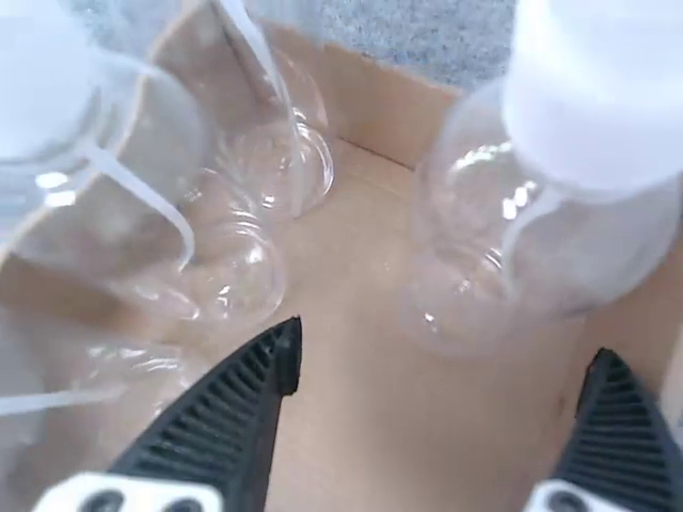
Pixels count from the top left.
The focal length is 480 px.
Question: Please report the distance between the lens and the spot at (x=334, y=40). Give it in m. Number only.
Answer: 0.209

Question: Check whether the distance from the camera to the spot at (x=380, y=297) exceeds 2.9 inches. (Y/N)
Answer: Y

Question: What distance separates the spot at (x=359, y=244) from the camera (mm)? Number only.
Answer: 188

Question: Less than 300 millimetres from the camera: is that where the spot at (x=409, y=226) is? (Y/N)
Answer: Y

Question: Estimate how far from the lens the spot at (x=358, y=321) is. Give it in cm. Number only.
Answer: 17.8

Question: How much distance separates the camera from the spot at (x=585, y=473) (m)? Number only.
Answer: 0.079

